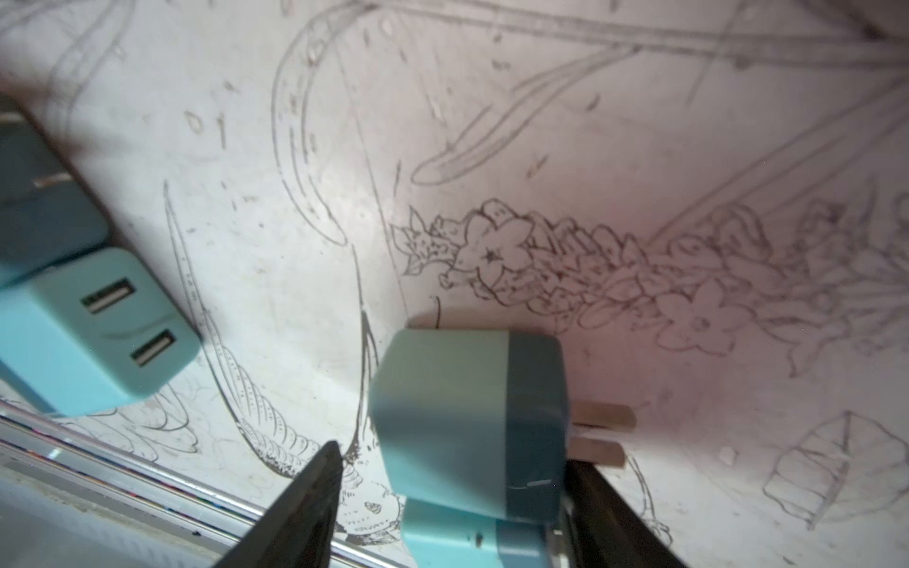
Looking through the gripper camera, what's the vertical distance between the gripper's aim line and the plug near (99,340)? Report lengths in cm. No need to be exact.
Up by 4 centimetres
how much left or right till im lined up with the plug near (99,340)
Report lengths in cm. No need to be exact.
Left by 10 centimetres
